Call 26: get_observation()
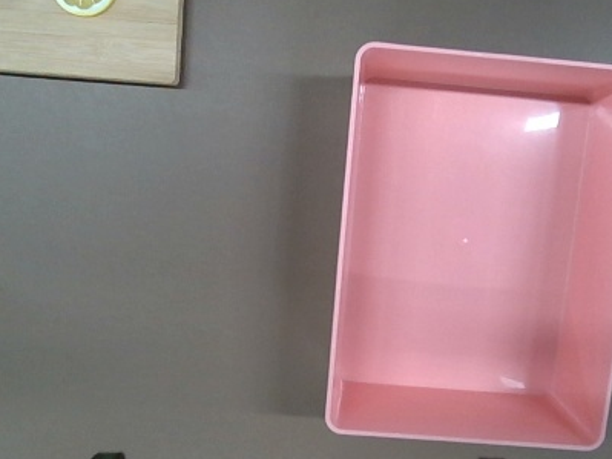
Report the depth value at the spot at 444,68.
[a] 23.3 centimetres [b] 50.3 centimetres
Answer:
[b] 50.3 centimetres
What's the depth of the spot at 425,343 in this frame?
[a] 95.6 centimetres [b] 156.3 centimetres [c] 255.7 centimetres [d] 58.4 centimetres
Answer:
[d] 58.4 centimetres
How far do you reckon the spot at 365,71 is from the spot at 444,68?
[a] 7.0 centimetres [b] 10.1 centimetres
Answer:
[a] 7.0 centimetres
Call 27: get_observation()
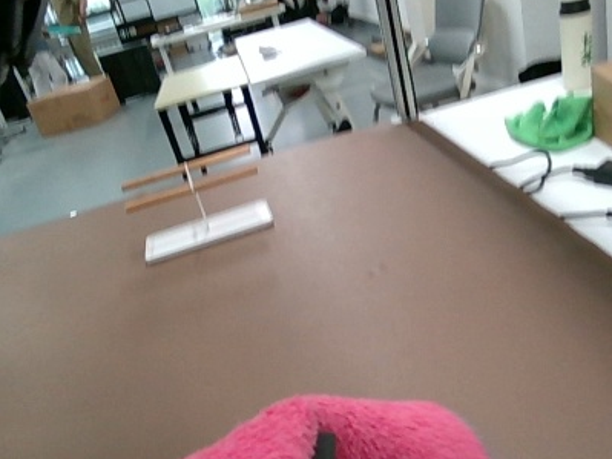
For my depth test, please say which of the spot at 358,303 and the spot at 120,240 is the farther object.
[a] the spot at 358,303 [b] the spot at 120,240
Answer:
[b] the spot at 120,240
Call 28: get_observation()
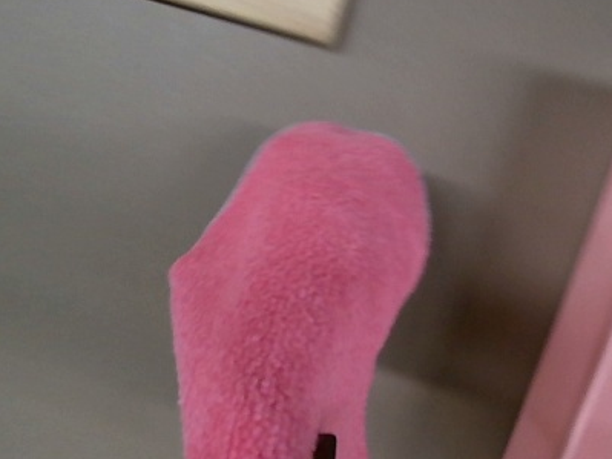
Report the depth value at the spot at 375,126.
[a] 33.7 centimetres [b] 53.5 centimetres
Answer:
[a] 33.7 centimetres
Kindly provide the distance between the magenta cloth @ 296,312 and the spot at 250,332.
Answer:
1.4 centimetres
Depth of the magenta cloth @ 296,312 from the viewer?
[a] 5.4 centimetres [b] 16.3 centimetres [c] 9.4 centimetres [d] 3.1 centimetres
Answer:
[b] 16.3 centimetres
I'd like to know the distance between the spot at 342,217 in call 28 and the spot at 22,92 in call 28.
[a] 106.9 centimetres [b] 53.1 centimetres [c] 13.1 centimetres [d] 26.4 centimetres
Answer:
[d] 26.4 centimetres
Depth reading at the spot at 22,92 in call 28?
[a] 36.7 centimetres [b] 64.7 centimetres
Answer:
[a] 36.7 centimetres
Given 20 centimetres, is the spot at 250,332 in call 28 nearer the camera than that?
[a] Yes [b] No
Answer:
[a] Yes
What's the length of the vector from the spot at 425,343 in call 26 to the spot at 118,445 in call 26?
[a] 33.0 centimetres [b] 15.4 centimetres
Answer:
[a] 33.0 centimetres
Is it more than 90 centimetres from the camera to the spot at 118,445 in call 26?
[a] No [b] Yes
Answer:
[a] No
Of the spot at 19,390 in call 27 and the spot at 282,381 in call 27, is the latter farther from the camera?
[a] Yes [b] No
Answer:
[b] No
